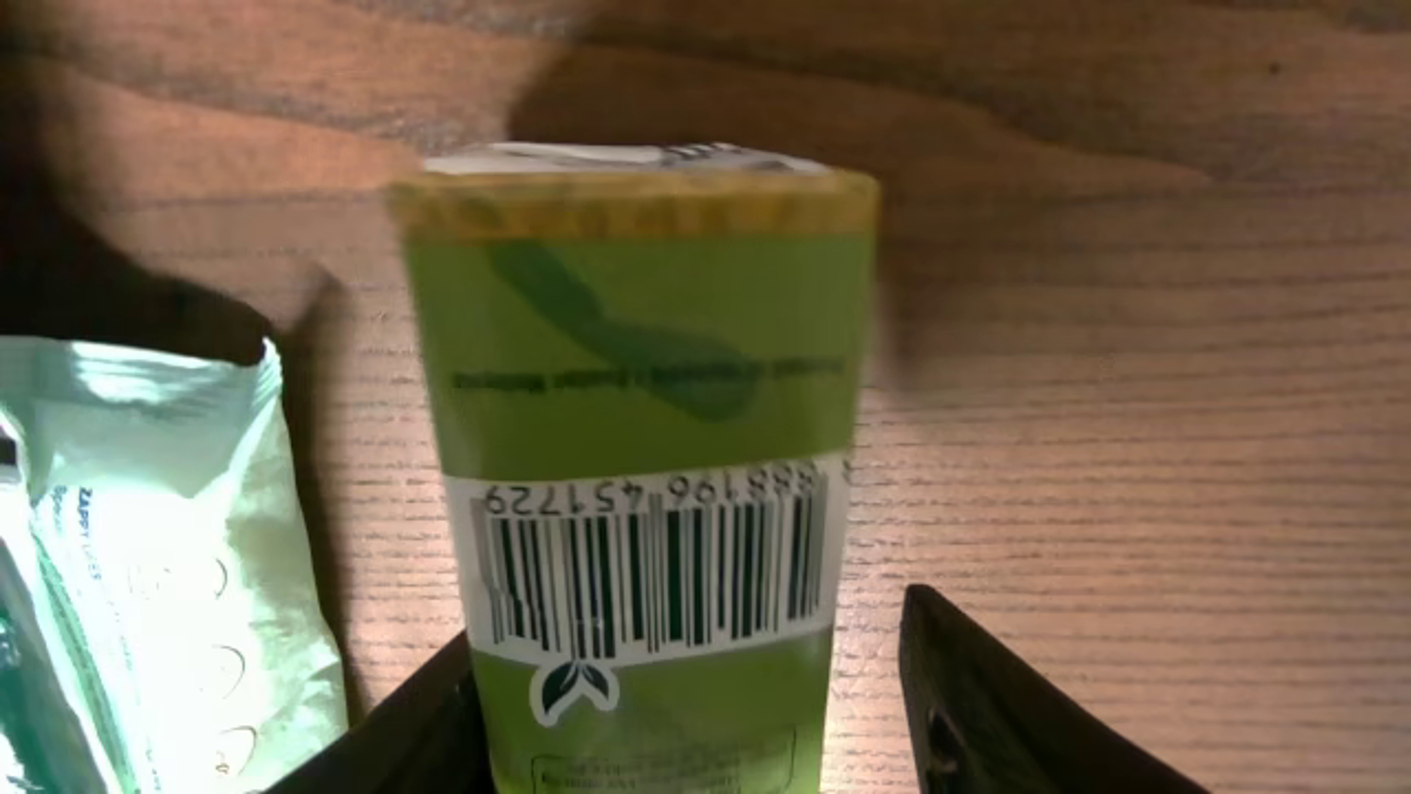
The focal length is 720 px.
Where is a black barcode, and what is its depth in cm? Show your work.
Pixel: (658, 581)
Edge pixels: (483, 582), (820, 563)
Span in pixels = sqrt((820 - 483)**2 + (582 - 563)**2) = 338 px
True span ~ 3.1 cm
Distance = focal length * true span / span in pixels = 720 * 3.1 / 338 = 6.6 cm
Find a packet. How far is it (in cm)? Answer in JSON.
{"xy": [644, 274], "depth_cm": 5.6}
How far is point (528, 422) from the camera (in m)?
0.058
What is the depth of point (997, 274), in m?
0.112
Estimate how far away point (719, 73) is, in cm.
10.3
